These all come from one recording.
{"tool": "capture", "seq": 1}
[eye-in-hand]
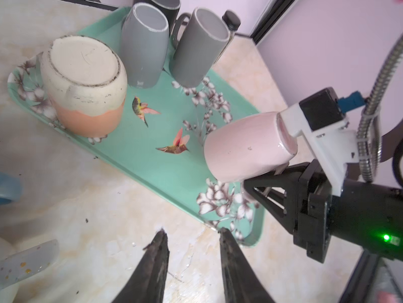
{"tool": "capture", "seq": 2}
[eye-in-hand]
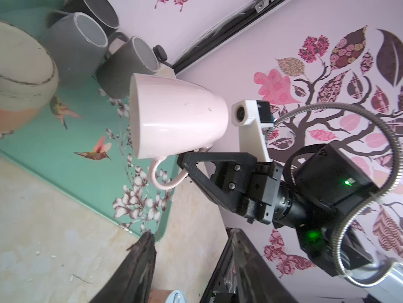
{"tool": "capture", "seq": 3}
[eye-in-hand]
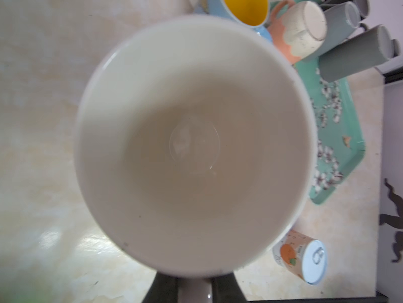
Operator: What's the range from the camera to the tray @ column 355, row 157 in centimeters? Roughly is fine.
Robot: 52
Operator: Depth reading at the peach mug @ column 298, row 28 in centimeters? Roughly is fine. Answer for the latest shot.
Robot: 29
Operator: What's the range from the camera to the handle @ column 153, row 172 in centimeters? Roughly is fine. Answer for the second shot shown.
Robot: 18
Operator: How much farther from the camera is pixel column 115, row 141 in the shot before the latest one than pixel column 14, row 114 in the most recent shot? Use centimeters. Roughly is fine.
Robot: 16
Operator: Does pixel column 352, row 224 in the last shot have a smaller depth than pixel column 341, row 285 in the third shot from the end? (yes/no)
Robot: no
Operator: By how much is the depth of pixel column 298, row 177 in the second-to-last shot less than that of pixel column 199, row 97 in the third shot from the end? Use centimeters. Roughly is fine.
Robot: 14
